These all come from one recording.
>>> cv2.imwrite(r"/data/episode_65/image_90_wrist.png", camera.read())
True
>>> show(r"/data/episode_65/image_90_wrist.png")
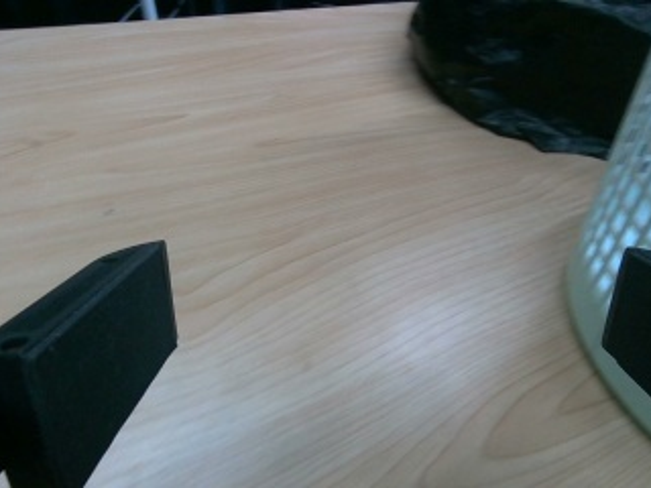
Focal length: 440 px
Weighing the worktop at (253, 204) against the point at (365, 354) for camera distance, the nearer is the point at (365, 354).
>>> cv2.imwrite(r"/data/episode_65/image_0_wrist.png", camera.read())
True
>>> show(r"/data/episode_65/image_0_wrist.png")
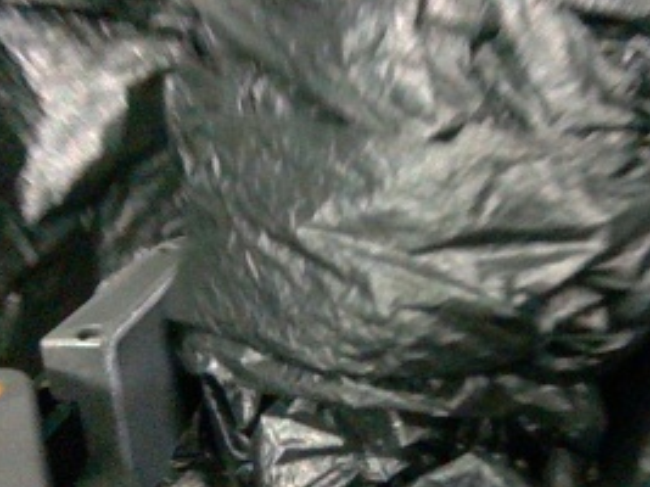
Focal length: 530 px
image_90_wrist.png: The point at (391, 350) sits 18.9 cm from the camera.
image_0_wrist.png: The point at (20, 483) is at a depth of 5.1 cm.
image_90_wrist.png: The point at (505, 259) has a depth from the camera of 23.0 cm.
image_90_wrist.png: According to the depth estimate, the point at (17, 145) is 28.1 cm from the camera.
